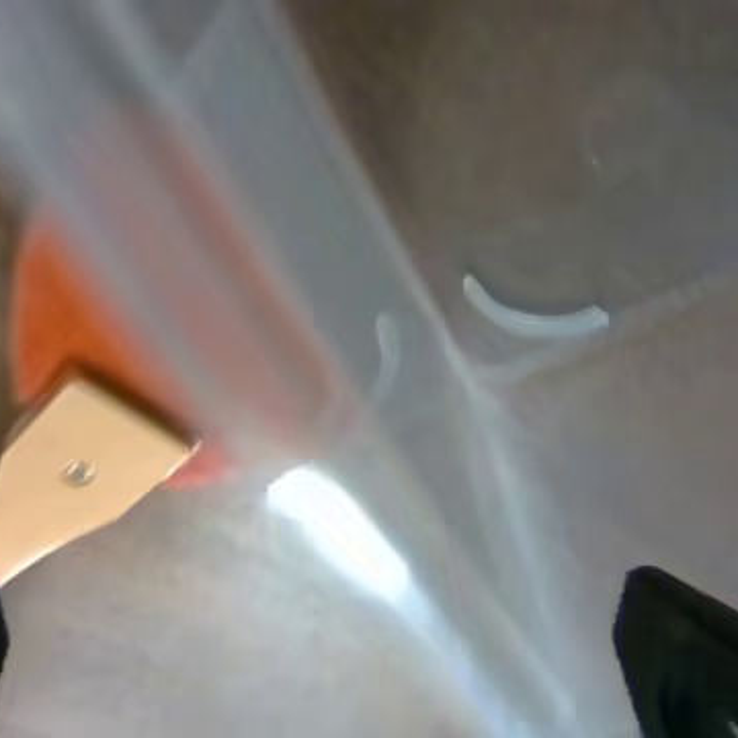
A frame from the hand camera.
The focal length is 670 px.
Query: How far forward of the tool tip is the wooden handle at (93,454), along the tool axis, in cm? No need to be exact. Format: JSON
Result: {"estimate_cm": 7}
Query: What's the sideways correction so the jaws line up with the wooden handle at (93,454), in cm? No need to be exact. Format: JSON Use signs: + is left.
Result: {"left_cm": 5}
